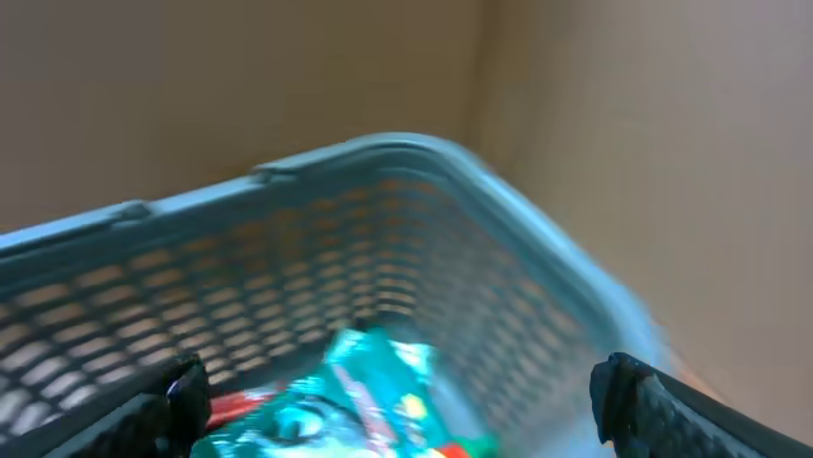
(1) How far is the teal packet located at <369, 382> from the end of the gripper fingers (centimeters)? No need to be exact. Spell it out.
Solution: Thirty-eight centimetres
